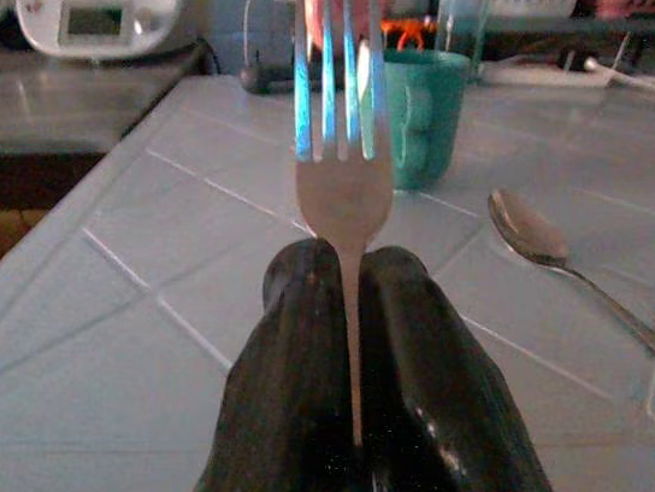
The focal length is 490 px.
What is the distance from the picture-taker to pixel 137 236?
31.3cm

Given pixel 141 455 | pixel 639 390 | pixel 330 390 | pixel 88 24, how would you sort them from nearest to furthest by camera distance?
pixel 330 390
pixel 141 455
pixel 639 390
pixel 88 24

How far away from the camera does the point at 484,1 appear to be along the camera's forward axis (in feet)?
2.226

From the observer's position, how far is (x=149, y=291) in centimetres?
25.7

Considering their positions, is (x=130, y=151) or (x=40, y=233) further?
(x=130, y=151)

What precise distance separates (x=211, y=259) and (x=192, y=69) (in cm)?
69.1

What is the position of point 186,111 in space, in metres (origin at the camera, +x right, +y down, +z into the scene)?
(-0.185, -0.174, 0.625)

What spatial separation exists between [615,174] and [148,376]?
0.429m

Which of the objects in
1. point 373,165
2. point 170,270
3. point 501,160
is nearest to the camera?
point 373,165

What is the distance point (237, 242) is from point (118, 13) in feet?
2.234

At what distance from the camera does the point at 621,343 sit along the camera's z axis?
23.2 cm

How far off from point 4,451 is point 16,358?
0.053 m

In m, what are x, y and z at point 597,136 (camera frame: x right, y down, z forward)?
(0.296, -0.120, 0.550)

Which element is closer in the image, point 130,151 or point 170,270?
point 170,270

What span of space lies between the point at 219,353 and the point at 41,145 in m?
0.404

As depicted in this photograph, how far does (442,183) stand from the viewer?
406mm

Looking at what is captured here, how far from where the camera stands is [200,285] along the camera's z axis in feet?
0.865

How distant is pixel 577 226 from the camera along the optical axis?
1.131 ft

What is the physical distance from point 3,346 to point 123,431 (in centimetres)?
8.5

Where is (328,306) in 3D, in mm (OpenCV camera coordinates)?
(0, 9, 72)

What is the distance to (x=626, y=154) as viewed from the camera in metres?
0.497

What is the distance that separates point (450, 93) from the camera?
316 millimetres

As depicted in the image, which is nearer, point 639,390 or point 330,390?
point 330,390
